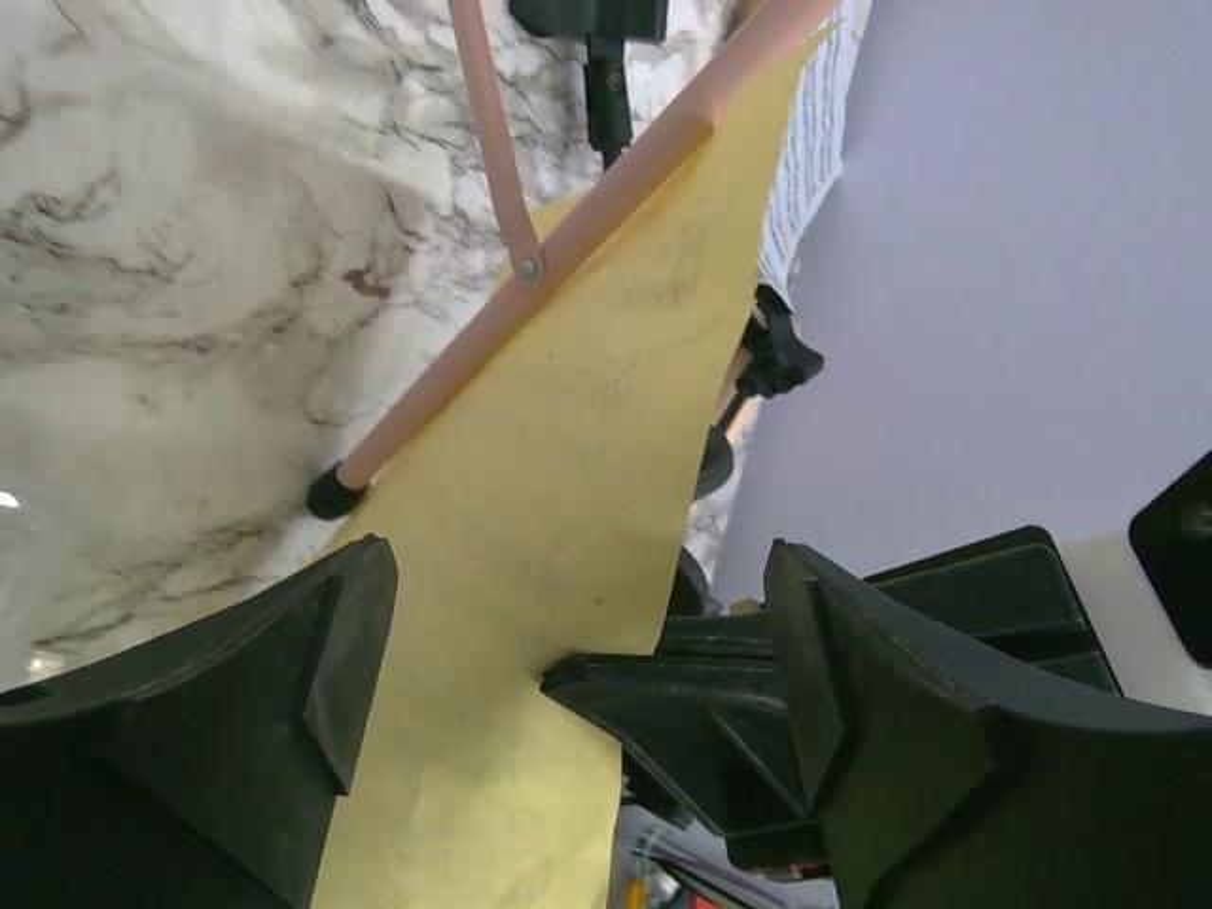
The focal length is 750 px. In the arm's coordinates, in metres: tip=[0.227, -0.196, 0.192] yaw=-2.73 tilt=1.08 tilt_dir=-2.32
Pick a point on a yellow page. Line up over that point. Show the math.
Yellow page: pixel (533, 512)
Going straight down, the gripper lands at: (90, 380)
Offset right in the image: about 0.016 m
Offset up in the image: about -0.005 m
Image right, in the arm's axes = (cos(yaw), sin(yaw)) = (cos(-2.73), sin(-2.73)) = (-0.916, -0.400)
Image up, in the arm's axes = (-sin(yaw), cos(yaw)) = (0.400, -0.916)
Move = offset right * image right + offset up * image up = 0.016 * (-0.916, -0.400) + (-0.005) * (0.400, -0.916) = (-0.017, -0.002) m
Goal = tip + move = (0.227, -0.196) + (-0.017, -0.002) = (0.210, -0.198) m
Distance to move = sqrt((-0.017)^2 + (-0.002)^2) = 0.017 m
Already lined up (within 0.02 m)? 0.017 < 0.02, so yes
